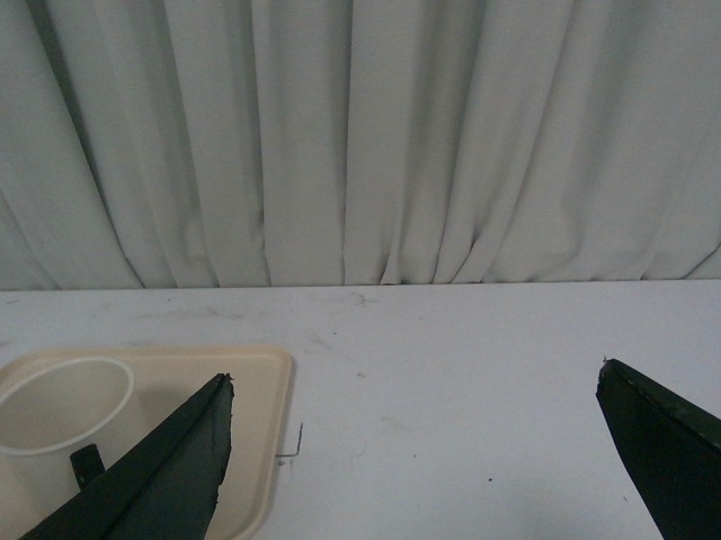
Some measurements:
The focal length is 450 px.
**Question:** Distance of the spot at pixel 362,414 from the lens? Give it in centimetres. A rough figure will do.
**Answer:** 43 cm

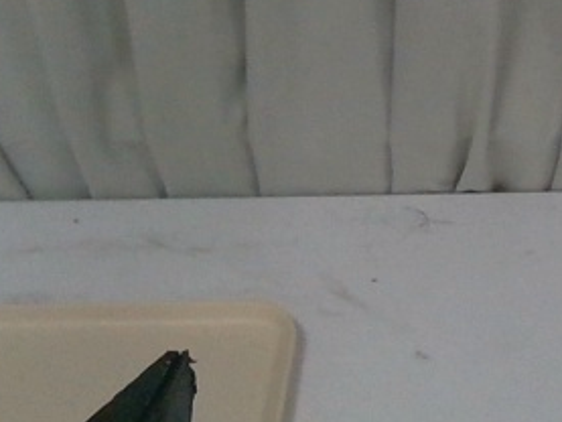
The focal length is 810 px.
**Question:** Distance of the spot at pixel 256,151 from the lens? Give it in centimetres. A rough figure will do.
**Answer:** 60 cm

